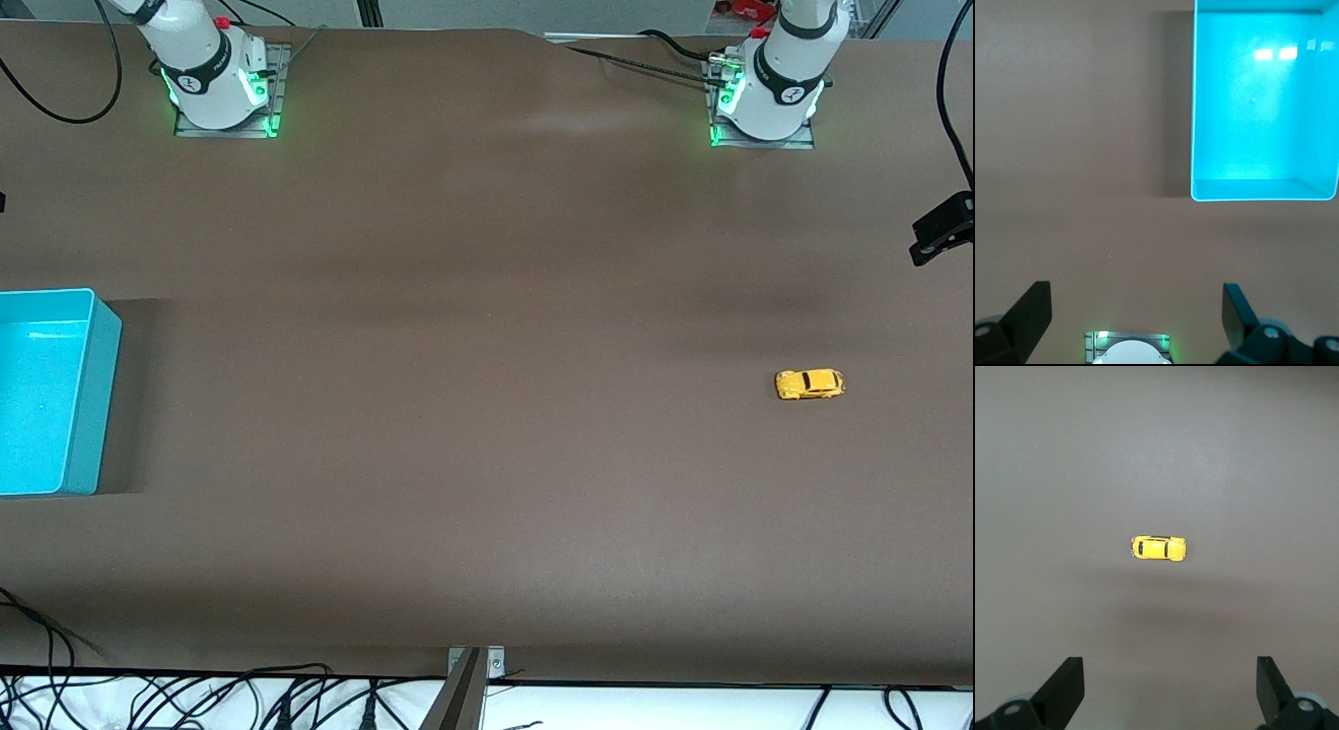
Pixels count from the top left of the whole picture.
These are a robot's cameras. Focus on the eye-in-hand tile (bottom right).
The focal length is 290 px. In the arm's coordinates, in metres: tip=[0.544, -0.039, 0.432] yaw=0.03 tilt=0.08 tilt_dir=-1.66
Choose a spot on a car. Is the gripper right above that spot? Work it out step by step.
Car: at (1158, 547)
Where the gripper would land: (1186, 548)
Gap right in the picture ≈ -0.052 m
Gap up in the picture ≈ 0.006 m
Picture right, in the arm's axes = (cos(yaw), sin(yaw)) = (cos(0.03), sin(0.03)) = (1.000, 0.030)
Picture up, in the arm's axes = (-sin(yaw), cos(yaw)) = (-0.030, 1.000)
Move = gap right × picture right + gap up × picture up = -0.052 × (1.000, 0.030) + 0.006 × (-0.030, 1.000) = (-0.052, 0.004) m
Goal = tip + move = (0.544, -0.039) + (-0.052, 0.004) = (0.492, -0.035) m
Distance to move = √((-0.052)² + 0.004²) = 0.052 m
Lined up (within 0.02 m)? 0.052 ≥ 0.02, so no
